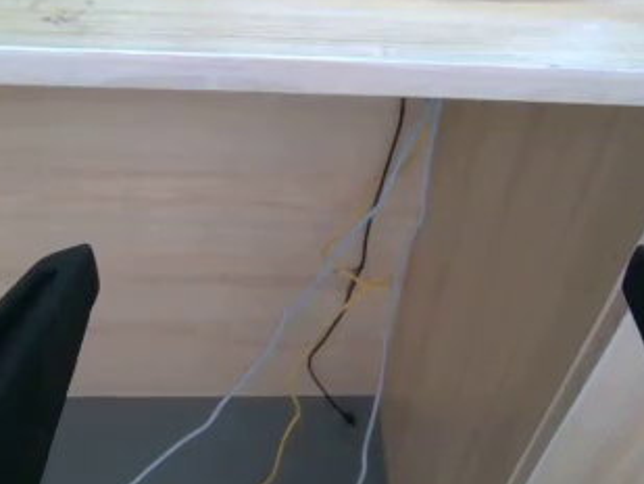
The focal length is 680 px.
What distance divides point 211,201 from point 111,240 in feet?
0.589

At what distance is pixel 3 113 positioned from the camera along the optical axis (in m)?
0.949

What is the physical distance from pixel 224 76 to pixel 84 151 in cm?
74.8

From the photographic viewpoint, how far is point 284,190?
1.047 m

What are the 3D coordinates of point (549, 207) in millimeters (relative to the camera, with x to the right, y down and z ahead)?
(186, -27, 580)

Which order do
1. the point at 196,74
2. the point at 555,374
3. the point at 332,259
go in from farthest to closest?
the point at 332,259 > the point at 555,374 > the point at 196,74

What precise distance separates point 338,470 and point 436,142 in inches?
25.87

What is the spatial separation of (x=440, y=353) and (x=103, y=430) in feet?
2.403

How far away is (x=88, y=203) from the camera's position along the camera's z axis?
1052 millimetres

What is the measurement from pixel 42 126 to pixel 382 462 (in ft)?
2.693

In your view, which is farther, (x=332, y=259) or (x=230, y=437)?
(x=230, y=437)

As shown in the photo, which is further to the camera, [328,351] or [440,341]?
[328,351]

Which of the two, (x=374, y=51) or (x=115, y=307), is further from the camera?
(x=115, y=307)

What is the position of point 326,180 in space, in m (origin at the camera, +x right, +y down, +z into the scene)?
(0.009, -0.088, 1.037)

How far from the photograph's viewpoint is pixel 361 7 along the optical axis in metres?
0.350

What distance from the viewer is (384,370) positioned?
1.315 metres

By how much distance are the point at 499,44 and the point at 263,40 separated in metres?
0.108

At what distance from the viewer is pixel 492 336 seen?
0.704m

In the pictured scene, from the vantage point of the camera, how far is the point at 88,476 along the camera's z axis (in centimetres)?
126.2

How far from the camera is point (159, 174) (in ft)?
3.344

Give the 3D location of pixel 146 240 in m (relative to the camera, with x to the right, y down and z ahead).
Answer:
(-0.269, 0.000, 1.104)

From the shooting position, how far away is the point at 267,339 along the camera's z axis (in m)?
1.270

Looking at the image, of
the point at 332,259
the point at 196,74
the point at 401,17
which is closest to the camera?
the point at 196,74
